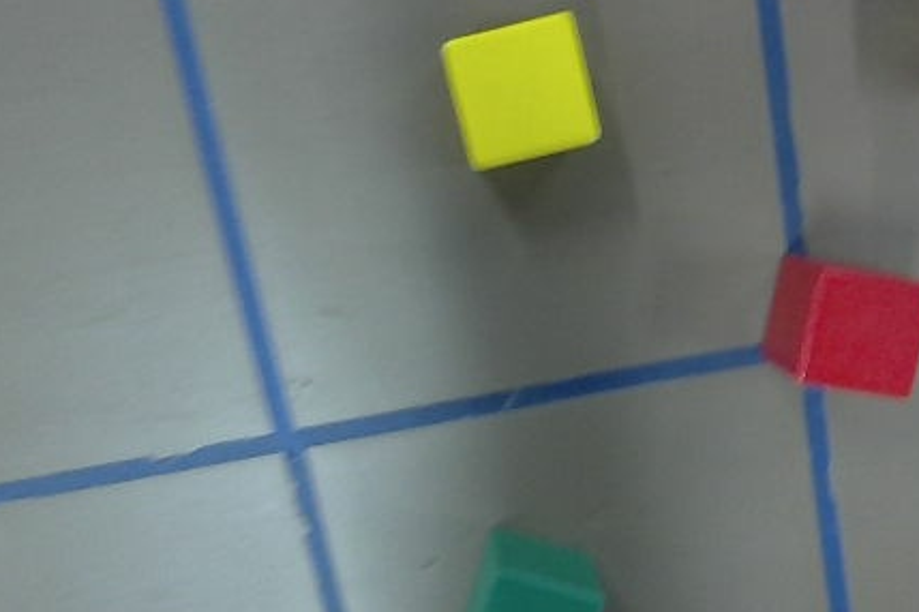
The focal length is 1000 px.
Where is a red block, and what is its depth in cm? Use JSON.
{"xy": [845, 326], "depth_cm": 41.6}
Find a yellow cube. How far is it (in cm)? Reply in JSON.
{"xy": [517, 75], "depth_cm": 38.5}
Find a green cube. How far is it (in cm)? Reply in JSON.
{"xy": [540, 598], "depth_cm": 43.2}
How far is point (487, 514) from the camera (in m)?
0.481
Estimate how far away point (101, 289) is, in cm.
45.1
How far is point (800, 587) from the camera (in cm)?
49.4
